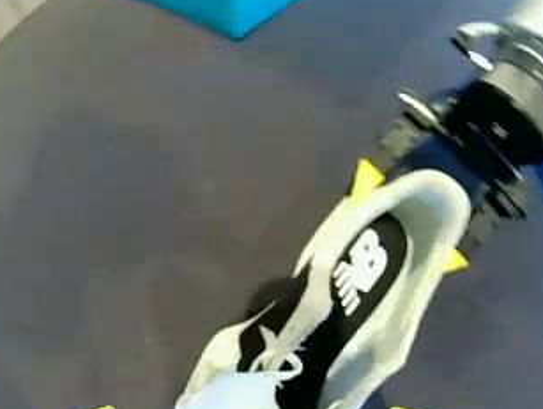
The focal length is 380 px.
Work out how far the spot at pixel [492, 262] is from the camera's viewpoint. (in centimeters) It's 31.1 centimeters away.
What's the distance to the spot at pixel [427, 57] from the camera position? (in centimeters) The spot at pixel [427, 57] sits about 40.0 centimeters away.
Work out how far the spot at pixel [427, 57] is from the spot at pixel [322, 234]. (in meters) Around 0.272 meters.
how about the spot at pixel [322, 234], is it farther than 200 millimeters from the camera Yep
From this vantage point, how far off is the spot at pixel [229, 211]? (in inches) Roughly 12.6 inches from the viewpoint.
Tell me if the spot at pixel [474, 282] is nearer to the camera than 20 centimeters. Nope
